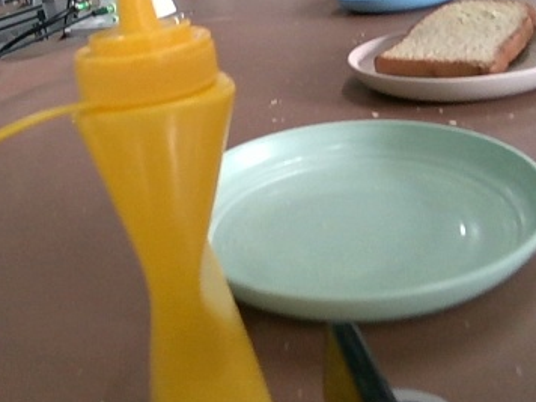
The forward offset of the mint-green plate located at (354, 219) from the gripper's fingertips along the gripper's pointing direction is 16 cm.
To bring the tool in line with the mint-green plate, nudge it right.
From the fingertips, the distance to the yellow squeeze bottle located at (154, 116) comes to 7 cm.
